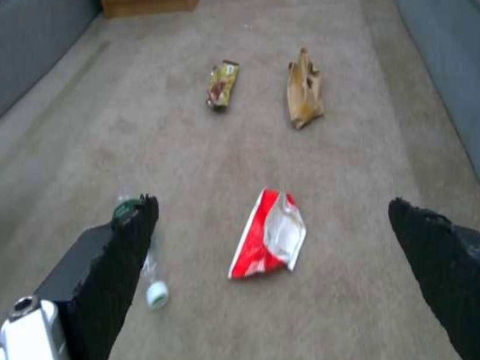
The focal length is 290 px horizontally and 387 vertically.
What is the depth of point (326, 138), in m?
0.645
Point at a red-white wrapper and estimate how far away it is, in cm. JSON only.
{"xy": [274, 233], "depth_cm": 46.3}
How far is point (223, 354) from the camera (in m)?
0.402
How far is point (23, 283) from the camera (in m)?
0.504
